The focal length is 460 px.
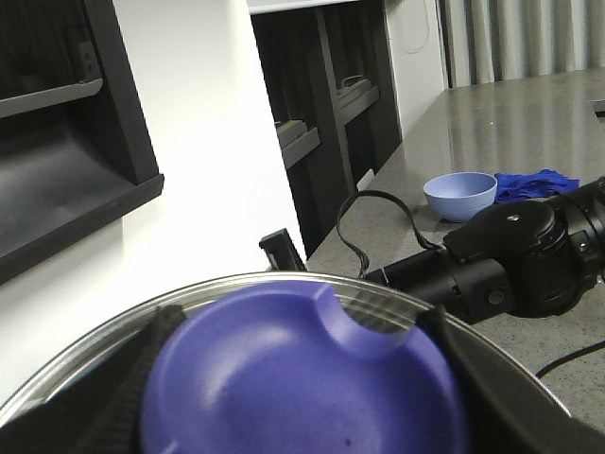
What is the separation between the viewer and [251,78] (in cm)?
77.0

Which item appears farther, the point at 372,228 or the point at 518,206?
the point at 372,228

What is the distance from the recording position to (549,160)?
1.229 metres

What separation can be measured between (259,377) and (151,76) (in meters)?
0.544

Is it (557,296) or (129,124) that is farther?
(129,124)

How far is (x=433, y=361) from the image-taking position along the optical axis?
9.1 cm

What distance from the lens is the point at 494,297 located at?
0.295 meters

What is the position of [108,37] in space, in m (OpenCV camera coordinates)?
(-0.177, -0.155, 0.427)

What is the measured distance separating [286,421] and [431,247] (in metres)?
0.259

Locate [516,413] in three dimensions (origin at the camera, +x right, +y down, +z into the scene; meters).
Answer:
(0.035, 0.033, 0.076)

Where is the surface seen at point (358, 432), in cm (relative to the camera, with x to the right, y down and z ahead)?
(1.1, 4.3, 8.9)

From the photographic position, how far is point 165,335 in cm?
10.1

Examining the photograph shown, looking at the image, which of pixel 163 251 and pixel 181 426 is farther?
pixel 163 251

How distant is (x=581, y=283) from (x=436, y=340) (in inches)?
10.06

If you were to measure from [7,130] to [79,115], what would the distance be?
0.070m

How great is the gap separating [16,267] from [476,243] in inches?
13.32

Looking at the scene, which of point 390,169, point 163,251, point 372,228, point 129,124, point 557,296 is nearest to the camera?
point 557,296

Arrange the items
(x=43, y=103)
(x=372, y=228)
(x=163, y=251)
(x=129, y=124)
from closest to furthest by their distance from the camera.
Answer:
1. (x=43, y=103)
2. (x=129, y=124)
3. (x=163, y=251)
4. (x=372, y=228)

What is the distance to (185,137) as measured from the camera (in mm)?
632

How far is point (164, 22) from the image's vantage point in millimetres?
587

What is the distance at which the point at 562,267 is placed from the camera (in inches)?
11.51

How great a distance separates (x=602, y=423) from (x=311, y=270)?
53.1 cm

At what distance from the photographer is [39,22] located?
1.338ft
